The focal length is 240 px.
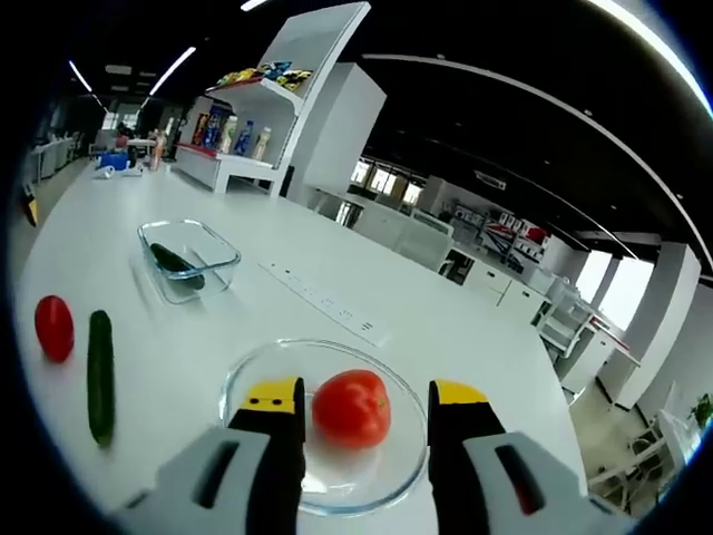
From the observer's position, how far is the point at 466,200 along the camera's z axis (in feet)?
18.178

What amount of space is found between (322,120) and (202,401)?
316.0 cm

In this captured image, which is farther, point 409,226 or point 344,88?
point 344,88

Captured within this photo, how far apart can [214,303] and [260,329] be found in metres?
0.083

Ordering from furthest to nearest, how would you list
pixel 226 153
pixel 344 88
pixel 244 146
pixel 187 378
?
pixel 344 88
pixel 244 146
pixel 226 153
pixel 187 378

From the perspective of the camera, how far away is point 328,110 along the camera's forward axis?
249.3cm

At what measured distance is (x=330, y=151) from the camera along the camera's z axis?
2895 millimetres

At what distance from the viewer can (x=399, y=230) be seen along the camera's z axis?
1.082m

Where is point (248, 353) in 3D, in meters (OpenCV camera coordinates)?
(-0.152, 0.107, 0.251)

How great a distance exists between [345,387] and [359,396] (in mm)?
14

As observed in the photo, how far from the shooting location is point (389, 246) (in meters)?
1.093

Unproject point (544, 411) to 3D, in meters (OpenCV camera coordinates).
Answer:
(0.375, 0.310, 0.327)

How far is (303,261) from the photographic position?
575 mm

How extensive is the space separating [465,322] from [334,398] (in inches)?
21.63

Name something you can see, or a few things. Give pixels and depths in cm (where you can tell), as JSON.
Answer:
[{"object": "tomato", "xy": [353, 408], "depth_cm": 16.1}, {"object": "round glass bowl", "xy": [323, 446]}]

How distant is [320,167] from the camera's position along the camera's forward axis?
2.917 m

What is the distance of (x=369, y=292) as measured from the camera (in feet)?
1.859

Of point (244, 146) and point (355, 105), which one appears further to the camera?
point (355, 105)
